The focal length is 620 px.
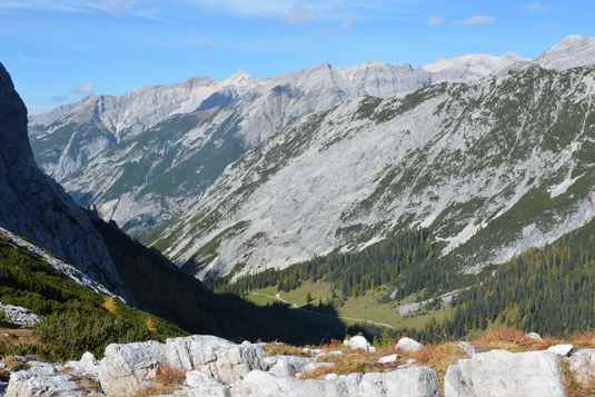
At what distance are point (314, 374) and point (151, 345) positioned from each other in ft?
20.0

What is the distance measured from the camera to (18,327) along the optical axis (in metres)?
28.9

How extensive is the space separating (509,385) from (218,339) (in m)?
10.6

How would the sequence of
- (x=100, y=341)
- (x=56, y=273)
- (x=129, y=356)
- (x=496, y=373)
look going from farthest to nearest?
(x=56, y=273) > (x=100, y=341) > (x=129, y=356) > (x=496, y=373)

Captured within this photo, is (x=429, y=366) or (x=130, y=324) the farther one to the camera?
(x=130, y=324)

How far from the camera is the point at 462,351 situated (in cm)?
1774

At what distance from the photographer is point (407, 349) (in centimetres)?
1982

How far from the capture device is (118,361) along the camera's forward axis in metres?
20.1

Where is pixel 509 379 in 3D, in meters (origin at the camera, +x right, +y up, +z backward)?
(4.92, -4.19, -14.28)

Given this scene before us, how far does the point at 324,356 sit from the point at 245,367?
342 cm

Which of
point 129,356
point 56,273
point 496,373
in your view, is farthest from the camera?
point 56,273

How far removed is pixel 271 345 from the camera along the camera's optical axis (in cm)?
2501

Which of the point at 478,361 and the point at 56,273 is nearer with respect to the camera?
the point at 478,361

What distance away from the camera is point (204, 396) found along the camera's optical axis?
16998 millimetres

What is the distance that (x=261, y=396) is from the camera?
16470 millimetres

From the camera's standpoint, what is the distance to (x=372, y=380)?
15.4 m

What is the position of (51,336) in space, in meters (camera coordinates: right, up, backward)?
(-10.52, -5.92, -27.21)

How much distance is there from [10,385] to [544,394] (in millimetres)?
15280

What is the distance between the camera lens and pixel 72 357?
1026 inches

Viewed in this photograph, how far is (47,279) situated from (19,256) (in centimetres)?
692

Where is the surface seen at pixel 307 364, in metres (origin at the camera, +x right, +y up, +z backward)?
(0.33, -5.31, -20.04)

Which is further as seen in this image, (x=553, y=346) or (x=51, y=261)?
(x=51, y=261)

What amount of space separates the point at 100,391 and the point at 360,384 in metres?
9.01
